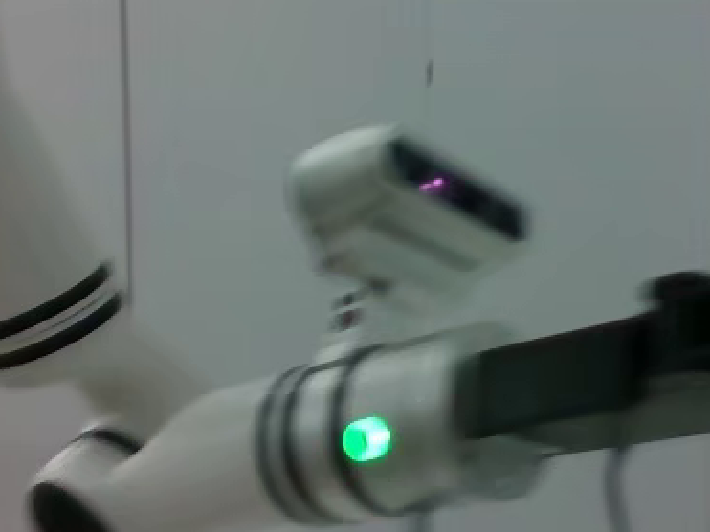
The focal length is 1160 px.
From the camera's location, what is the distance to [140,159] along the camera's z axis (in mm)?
1290

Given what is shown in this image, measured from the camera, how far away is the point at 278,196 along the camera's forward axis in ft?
4.27

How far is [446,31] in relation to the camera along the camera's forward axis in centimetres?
125.5

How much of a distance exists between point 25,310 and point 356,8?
2.732 feet

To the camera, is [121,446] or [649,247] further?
[649,247]

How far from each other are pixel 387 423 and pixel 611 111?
2.975 ft

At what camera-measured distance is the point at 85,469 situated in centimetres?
50.9

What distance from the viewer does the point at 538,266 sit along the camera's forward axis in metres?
1.31

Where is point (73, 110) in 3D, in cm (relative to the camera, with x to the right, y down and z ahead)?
(-29.7, -16.5, 127.1)

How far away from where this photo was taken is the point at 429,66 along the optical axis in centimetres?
126.2

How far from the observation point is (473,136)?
4.194 ft

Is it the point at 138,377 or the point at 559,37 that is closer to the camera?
the point at 138,377

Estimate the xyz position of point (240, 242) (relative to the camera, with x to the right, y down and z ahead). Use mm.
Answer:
(-128, -27, 1312)

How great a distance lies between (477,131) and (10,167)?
85.6 centimetres

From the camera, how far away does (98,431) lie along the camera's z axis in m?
0.52

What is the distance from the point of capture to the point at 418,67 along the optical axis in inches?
49.72

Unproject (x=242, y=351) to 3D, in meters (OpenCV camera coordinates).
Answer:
(-0.128, 0.097, 1.332)

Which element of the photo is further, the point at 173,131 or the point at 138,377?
the point at 173,131

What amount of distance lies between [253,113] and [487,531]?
1.836ft

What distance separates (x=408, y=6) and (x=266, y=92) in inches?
7.01

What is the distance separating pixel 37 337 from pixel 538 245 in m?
0.88
